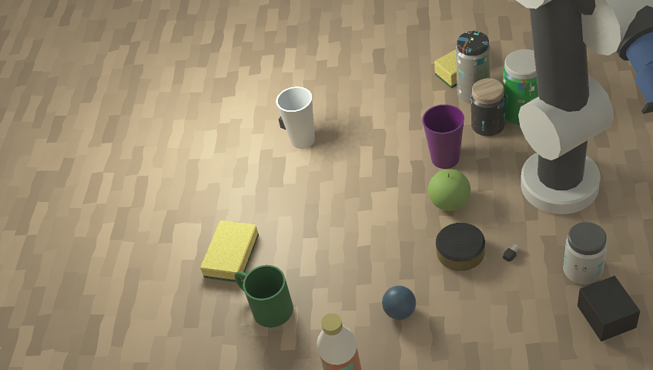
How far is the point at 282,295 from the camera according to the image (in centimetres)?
147.1

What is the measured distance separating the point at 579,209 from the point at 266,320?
0.59 metres

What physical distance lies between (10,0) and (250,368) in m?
1.32

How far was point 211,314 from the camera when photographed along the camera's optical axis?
5.085 feet

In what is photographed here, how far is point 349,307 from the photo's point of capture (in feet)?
4.99

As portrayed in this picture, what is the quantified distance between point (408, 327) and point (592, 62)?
2.418 ft

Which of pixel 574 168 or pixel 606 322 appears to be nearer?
pixel 606 322

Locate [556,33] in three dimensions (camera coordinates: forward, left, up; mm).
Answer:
(1360, -352, 232)

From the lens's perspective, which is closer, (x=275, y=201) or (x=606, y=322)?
(x=606, y=322)

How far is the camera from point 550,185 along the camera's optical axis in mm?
1584

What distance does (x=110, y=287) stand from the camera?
162.0 cm

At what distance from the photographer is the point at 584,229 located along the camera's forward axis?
4.737ft

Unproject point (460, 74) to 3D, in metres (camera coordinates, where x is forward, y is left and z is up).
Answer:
(1.759, -0.266, 0.219)

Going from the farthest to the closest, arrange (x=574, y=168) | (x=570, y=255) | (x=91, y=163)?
1. (x=91, y=163)
2. (x=574, y=168)
3. (x=570, y=255)

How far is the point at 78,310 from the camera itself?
1.60m

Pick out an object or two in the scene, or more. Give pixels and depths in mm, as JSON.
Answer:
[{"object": "jar", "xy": [487, 107], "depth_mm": 1678}, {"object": "box", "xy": [608, 308], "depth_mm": 1393}]

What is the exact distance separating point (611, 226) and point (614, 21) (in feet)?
1.36

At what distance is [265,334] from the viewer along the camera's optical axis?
59.34 inches
